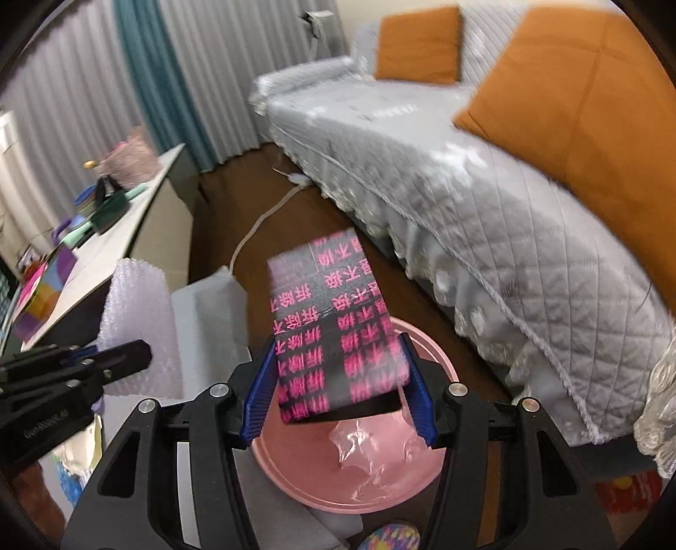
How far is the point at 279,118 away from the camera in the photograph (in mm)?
1046

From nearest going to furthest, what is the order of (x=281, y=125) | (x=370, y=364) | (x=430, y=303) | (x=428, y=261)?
(x=370, y=364)
(x=428, y=261)
(x=430, y=303)
(x=281, y=125)

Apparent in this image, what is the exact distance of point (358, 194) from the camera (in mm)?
630

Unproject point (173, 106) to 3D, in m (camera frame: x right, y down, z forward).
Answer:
(-1.258, -1.310, 1.358)

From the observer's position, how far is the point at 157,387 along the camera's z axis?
12.4 centimetres

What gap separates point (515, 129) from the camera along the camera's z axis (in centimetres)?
24.5

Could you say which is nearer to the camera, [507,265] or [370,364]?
[370,364]

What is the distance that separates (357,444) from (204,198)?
58.56 inches

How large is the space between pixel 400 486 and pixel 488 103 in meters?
0.523

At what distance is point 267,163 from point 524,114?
1.647 meters

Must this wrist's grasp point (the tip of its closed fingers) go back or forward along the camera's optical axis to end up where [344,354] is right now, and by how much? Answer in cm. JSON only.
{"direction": "back", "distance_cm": 3.1}

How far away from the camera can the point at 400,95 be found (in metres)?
0.655

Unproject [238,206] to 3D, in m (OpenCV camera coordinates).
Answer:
(-0.508, -0.366, 1.232)

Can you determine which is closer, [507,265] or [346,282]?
[346,282]

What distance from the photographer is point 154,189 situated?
0.583m

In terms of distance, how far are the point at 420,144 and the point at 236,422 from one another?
1.366 ft

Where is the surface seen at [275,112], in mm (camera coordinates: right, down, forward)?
(-321, -847, 1107)

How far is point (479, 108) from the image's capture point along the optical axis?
0.976 ft

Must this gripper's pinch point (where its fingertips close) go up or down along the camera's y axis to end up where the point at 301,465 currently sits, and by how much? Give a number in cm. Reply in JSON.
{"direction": "down", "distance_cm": 22.2}

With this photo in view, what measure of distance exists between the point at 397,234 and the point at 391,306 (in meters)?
0.205

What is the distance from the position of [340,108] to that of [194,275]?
0.805 metres

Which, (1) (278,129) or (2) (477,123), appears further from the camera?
(1) (278,129)

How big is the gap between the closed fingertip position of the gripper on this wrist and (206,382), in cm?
24.2

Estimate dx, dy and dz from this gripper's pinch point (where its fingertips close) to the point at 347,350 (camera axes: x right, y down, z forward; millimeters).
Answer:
(2, -8, -31)

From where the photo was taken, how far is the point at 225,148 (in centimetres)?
181.4

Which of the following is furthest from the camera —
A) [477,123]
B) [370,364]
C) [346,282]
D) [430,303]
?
[430,303]

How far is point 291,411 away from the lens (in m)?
0.092
